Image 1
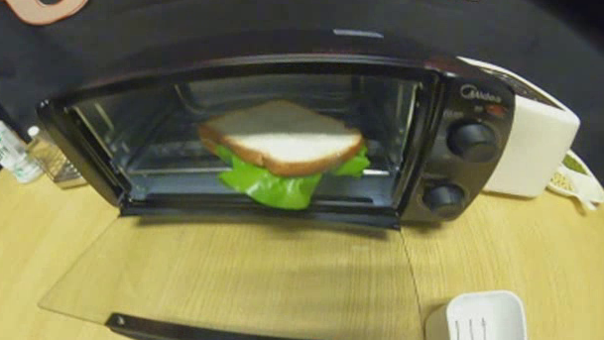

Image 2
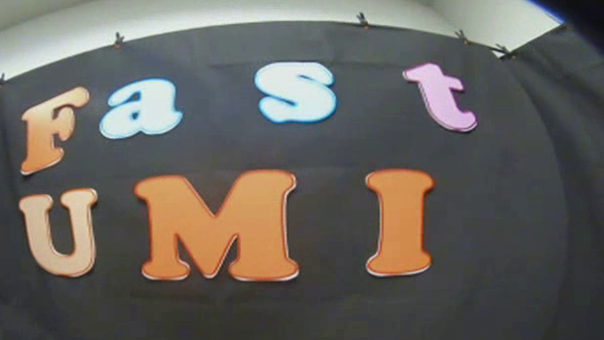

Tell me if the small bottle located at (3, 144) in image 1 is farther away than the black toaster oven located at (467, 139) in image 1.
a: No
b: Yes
b
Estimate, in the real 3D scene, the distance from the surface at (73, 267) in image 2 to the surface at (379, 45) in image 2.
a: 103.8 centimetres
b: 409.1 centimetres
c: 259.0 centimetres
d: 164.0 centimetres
a
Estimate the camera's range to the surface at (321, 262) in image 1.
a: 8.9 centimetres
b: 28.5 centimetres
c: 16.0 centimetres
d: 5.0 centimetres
b
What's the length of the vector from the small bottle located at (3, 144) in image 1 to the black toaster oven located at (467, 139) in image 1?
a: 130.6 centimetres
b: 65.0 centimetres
b
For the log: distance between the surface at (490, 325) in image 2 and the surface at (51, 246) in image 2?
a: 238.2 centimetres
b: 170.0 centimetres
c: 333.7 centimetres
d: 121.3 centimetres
d
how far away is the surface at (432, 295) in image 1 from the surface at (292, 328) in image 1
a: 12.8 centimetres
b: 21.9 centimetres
a
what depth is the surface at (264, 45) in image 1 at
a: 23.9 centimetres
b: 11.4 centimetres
a
